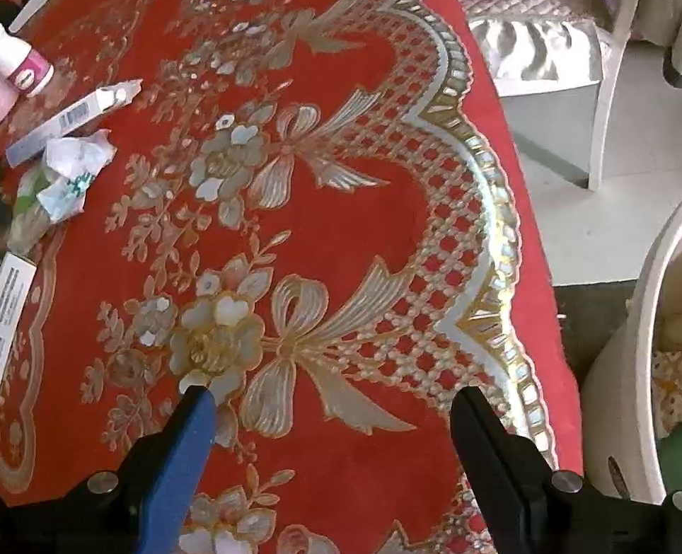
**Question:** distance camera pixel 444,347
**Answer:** 15.5 cm.

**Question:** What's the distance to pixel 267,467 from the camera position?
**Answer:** 15.8 cm.

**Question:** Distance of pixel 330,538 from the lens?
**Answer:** 14.1 cm.

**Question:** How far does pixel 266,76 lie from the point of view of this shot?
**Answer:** 24.6 cm.

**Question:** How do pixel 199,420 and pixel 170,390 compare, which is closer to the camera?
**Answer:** Pixel 199,420.

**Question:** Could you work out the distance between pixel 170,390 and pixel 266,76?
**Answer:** 18.9 cm.

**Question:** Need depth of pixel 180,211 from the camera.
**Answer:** 22.4 cm.

